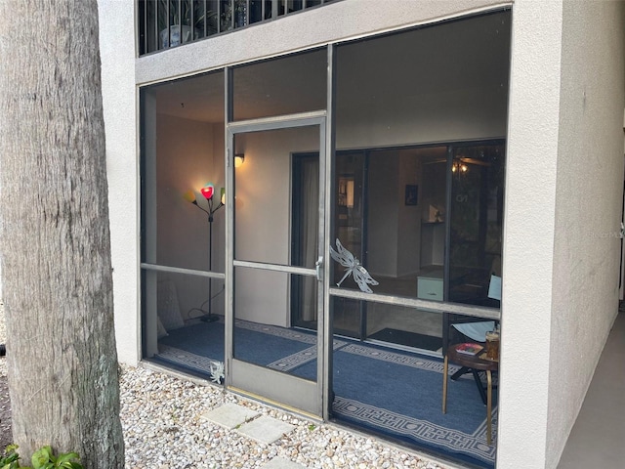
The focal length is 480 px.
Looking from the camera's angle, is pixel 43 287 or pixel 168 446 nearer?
pixel 43 287

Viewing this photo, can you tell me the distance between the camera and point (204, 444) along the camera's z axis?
3.00 m

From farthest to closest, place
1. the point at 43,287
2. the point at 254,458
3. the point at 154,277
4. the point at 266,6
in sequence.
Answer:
the point at 154,277, the point at 266,6, the point at 254,458, the point at 43,287

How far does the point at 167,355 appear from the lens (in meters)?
4.69

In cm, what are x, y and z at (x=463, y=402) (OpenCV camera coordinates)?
(116, 128, 365)

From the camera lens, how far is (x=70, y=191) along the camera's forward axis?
1894mm

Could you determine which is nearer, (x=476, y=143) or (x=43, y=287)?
(x=43, y=287)

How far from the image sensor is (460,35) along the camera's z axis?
3.38m

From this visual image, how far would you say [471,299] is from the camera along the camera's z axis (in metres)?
4.66

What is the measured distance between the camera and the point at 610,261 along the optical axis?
214 inches

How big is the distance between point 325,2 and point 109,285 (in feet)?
7.41

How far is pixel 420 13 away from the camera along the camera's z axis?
8.70 feet

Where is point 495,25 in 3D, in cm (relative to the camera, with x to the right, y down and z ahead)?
(125, -142, 325)

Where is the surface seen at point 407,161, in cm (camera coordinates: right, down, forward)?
(100, -76, 500)

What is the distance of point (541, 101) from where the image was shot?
224 cm

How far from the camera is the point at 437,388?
3.92m

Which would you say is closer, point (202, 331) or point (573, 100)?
point (573, 100)

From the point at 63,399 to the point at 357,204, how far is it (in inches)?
147

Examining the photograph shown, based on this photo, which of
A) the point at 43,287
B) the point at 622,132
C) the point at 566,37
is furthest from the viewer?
the point at 622,132

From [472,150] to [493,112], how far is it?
38cm

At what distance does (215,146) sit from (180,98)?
128 cm

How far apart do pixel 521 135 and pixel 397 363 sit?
280 centimetres

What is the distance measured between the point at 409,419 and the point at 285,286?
2.62 meters
